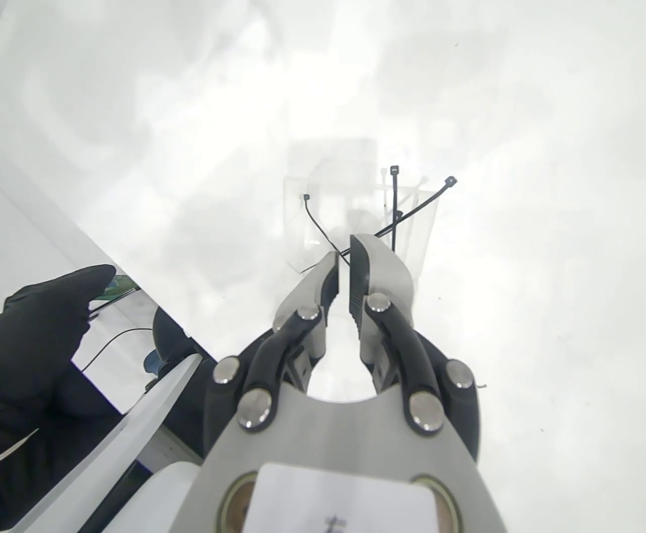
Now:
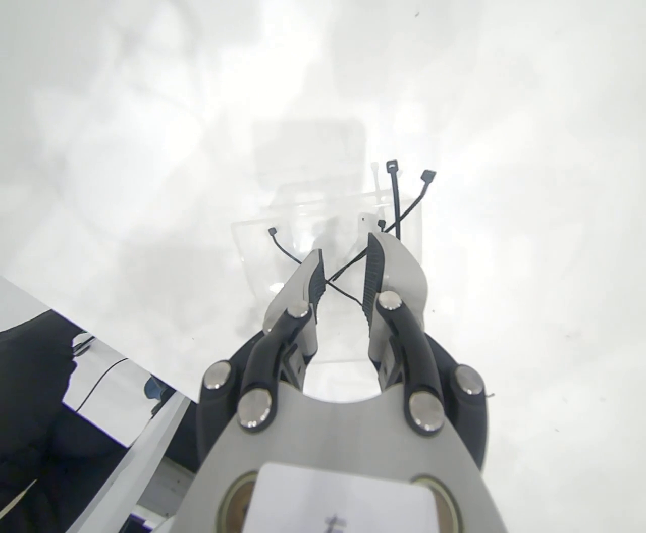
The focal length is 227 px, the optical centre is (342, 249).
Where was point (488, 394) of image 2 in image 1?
[480, 385]
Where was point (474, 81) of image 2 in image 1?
[495, 103]
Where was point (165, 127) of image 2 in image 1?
[236, 114]
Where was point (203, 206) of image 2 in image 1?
[254, 182]
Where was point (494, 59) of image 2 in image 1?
[514, 88]
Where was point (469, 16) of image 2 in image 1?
[496, 52]
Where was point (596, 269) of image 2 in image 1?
[587, 278]
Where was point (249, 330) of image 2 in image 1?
[273, 297]
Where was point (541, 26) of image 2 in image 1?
[555, 65]
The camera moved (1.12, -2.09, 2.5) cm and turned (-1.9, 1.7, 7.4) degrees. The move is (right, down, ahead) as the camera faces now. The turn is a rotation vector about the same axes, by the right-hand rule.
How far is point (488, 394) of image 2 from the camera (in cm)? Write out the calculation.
Same point in image 1: (480, 385)
Lens distortion: small
Corrected for the turn = (480, 385) rotated by (1.9, -1.7, -7.4) degrees = (484, 355)
Disparity in y = 355 − 394 = -39 px
Pixels from centre = 355 − 249 = 106 px
Depth = (focal length × move down − pixels from centre × move ahead) / disparity = (227 × (-2.09) − 106 × 2.5) / (-39) = (-474.43 − 265) / (-39) = -739.43 / (-39) = 19.0 cm
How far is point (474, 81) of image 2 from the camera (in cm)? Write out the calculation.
Same point in image 1: (495, 103)
Lens distortion: small
Corrected for the turn = (495, 103) rotated by (1.9, -1.7, -7.4) degrees = (468, 77)
Disparity in x = 468 − 474 = -6 px, too small to triangulate
Depth ≈ 11.9 cm
